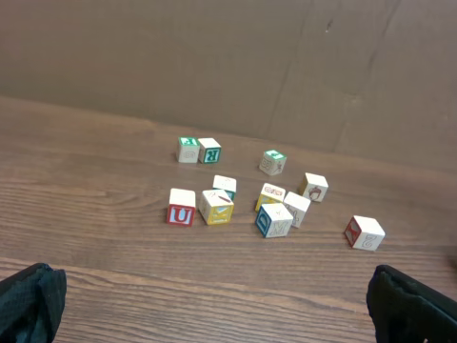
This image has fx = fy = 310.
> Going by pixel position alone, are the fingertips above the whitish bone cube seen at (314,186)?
No.
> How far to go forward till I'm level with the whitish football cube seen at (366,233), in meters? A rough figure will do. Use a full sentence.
Along where the gripper points, the separation between its tips and the whitish football cube seen at (366,233) is 0.23 m.
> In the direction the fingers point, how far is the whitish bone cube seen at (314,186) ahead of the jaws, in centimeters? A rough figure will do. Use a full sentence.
Measured along the approach axis, the fingertips are short of the whitish bone cube seen at (314,186) by 32 cm.
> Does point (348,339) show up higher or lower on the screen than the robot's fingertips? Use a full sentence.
Point (348,339) is lower in the 2D image.
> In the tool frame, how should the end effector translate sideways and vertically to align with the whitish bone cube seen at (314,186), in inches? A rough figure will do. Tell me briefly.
You'd move 6 in right and 6 in down.
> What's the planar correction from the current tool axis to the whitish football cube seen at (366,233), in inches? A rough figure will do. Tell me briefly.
It's 8 in right and 6 in down.
